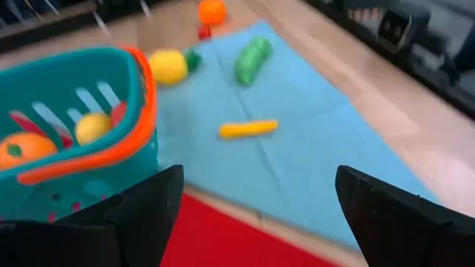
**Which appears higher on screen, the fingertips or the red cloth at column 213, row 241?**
the fingertips

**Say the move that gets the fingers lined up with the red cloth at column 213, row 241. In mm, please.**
left by 32 millimeters, down by 96 millimeters

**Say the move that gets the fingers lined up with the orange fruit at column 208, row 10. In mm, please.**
left by 68 millimeters, up by 123 millimeters

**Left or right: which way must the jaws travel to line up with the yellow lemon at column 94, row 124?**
left

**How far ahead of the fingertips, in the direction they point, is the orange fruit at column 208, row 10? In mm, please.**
396 millimeters

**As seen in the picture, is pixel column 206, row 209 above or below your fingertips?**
below

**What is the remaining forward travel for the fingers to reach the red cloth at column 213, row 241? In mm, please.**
62 millimeters

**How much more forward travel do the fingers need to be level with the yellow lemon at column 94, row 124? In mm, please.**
164 millimeters

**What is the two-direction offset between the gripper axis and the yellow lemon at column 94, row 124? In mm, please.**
left by 177 millimeters, down by 26 millimeters

